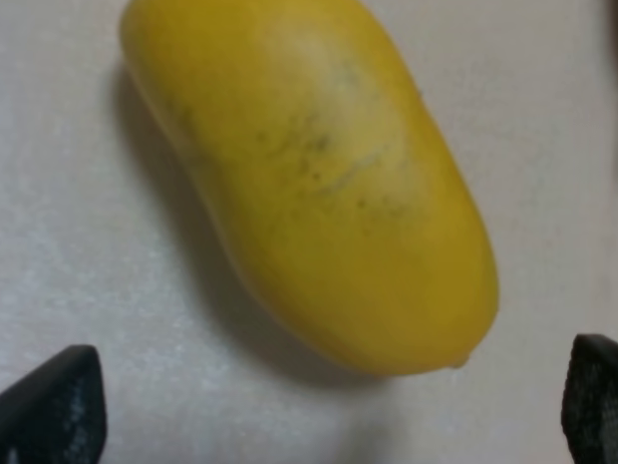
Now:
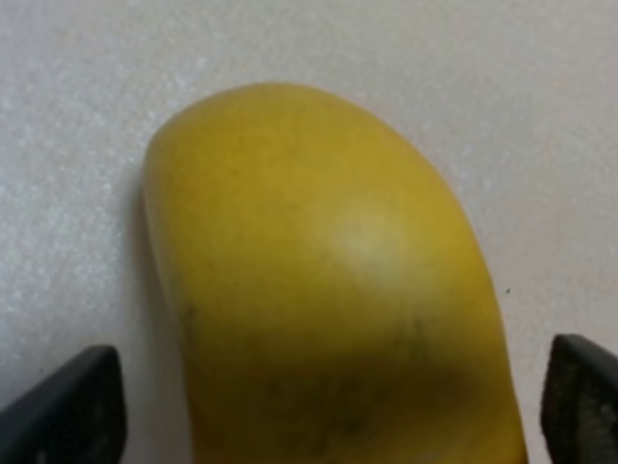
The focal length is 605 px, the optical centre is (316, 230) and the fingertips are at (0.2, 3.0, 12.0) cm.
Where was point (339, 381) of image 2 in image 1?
[303, 116]
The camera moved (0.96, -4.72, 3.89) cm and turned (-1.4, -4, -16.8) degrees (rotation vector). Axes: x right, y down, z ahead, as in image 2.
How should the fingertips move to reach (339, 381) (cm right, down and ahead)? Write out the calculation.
Match in image 1: (303, 116)
Lens distortion: small
Without the rotation = (303, 116) rotated by (1.4, 4, 16.8) degrees = (381, 108)
Parallax in y = 108 - 381 = -273 px
Pixels from centre = 108 - 230 = -122 px
Depth = (focal length × move down - pixels from centre × move ahead) / parallax = (605 × (-4.72) - (-122) × 3.89) / (-273) = (-2855.6 - (-474.58)) / (-273) = -2381.02 / (-273) = 8.7 cm
Right of the camera = (x - centre x) × depth / focal length = (339 - 316) × 8.7 / 605 = 0.3 cm
Down from the camera = (y - centre y) × depth / focal length = (381 - 230) × 8.7 / 605 = 2.2 cm
From the fingertips = (right, down, depth) - fingertips = (0.3, 2.2, 8.7) - (0.2, 3.0, 12.0) = (0.1, -0.8, -3.3) cm
Between the fingers? no
